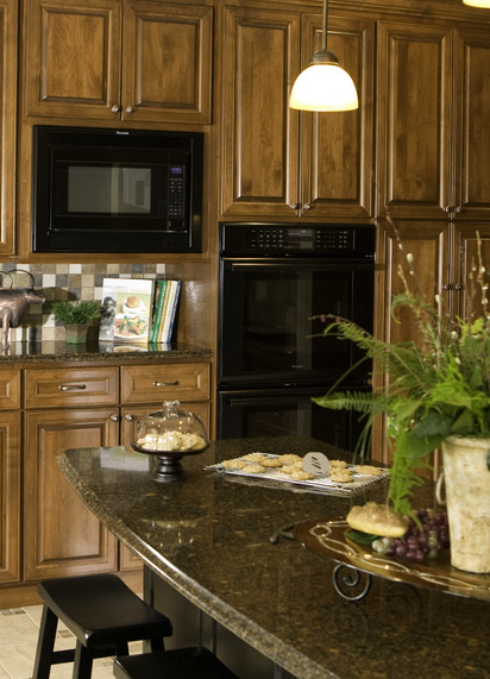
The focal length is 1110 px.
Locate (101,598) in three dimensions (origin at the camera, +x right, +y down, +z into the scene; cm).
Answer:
(-35, 63, 269)

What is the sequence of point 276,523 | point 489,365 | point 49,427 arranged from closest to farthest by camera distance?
1. point 489,365
2. point 276,523
3. point 49,427

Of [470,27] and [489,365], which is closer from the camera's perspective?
[489,365]

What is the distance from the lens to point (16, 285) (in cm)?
476

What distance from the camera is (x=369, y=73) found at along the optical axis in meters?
4.76

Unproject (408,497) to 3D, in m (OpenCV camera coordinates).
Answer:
(0.35, 0.34, 2.39)

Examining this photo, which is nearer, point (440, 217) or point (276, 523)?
point (276, 523)

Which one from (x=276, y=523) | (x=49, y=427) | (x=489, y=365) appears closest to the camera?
(x=489, y=365)

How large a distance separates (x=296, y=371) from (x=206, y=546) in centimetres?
261

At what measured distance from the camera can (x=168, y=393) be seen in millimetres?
4475

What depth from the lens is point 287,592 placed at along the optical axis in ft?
6.05

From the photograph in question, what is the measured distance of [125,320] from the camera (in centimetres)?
478

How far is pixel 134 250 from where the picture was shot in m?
4.47

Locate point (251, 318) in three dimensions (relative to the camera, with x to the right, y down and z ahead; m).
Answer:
(0.03, -0.09, 4.58)

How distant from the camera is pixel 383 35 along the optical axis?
477cm

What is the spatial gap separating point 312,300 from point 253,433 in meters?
0.62

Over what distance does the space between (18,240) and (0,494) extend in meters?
0.98

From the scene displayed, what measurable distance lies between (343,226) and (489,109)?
0.90 metres

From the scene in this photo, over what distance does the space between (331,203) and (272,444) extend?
6.03 ft

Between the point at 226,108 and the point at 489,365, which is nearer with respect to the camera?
the point at 489,365

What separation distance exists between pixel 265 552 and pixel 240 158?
8.92 feet

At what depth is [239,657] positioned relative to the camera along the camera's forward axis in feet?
8.18

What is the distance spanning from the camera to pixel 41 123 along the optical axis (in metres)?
4.28
